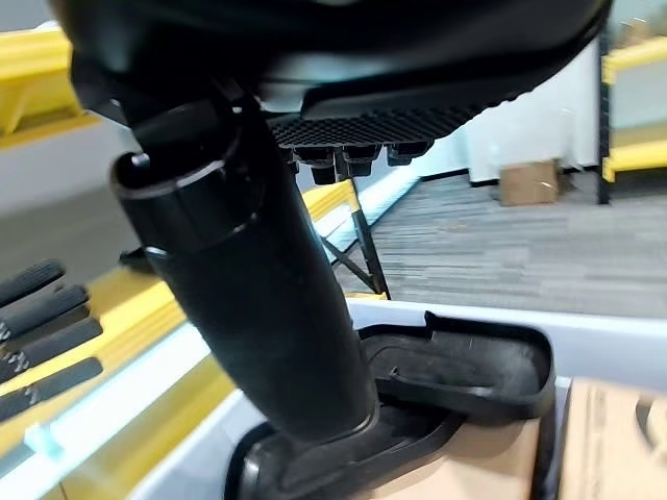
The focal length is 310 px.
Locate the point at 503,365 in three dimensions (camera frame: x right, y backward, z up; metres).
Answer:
(0.181, -0.328, -0.113)

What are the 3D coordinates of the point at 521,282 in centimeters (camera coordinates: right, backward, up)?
(68.7, -113.4, -9.3)

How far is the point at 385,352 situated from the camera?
0.406m

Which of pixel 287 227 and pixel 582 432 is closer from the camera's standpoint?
pixel 287 227

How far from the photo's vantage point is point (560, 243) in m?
1.241

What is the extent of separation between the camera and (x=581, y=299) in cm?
96.8

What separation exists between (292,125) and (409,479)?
1.211 ft

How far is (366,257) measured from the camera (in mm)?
938

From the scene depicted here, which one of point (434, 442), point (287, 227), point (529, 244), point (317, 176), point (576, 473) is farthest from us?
point (529, 244)

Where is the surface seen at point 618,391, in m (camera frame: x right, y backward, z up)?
(0.272, -0.293, -0.127)

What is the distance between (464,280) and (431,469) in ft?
3.446

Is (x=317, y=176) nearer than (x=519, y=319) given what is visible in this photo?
Yes

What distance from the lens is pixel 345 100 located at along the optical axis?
0.057 m

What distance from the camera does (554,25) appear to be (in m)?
0.040

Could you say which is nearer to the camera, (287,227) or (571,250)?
(287,227)

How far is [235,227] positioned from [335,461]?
1.190ft

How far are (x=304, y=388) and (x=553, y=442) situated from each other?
1.140ft

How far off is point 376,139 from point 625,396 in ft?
1.217

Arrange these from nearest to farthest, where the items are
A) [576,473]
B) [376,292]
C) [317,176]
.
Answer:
[317,176] → [576,473] → [376,292]

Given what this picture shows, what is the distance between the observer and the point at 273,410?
0.276 ft

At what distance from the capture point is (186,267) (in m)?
0.060

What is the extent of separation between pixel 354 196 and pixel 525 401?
690mm

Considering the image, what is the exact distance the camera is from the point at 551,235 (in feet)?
4.271
